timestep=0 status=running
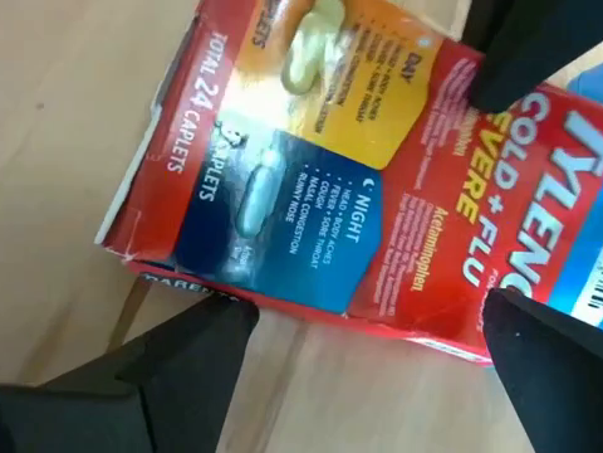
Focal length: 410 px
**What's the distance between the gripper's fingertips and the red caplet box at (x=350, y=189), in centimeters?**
Something like 3 centimetres.

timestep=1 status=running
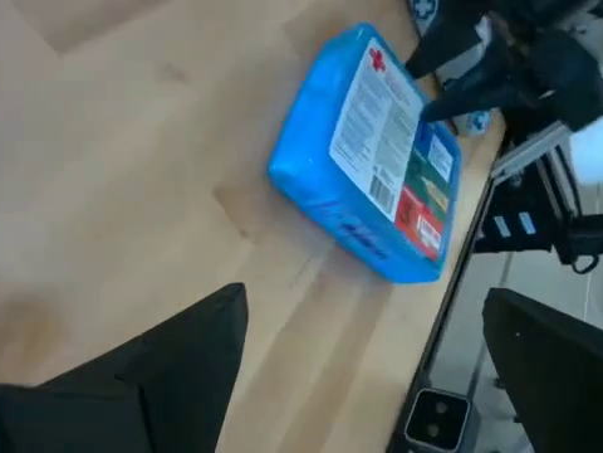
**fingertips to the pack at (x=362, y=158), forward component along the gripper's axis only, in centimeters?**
17 centimetres or so.

